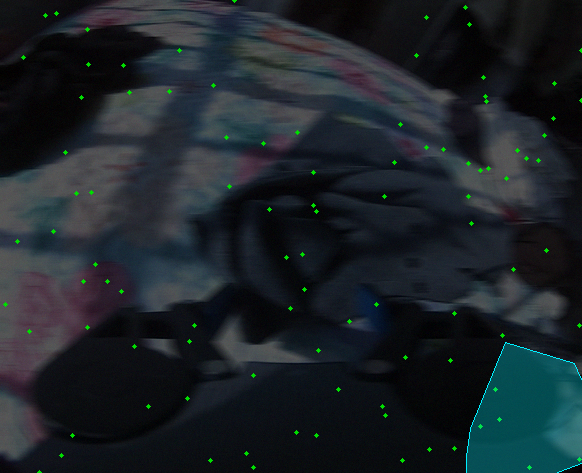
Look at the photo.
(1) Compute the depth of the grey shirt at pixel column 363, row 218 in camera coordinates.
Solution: 9.0 inches
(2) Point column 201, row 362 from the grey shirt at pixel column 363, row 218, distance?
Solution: 7.5 inches
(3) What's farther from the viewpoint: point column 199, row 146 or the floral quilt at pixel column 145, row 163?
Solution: Point column 199, row 146
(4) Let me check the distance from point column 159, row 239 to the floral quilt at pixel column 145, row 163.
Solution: 3.2 inches
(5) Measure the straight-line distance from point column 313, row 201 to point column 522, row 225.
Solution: 18.2 inches
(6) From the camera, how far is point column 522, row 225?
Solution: 15.4 inches
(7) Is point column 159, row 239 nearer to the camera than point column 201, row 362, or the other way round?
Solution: Point column 201, row 362
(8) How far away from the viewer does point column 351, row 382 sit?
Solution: 2.2 inches
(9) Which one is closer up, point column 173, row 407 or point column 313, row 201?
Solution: Point column 173, row 407
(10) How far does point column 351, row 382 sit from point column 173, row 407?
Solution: 1.6 inches
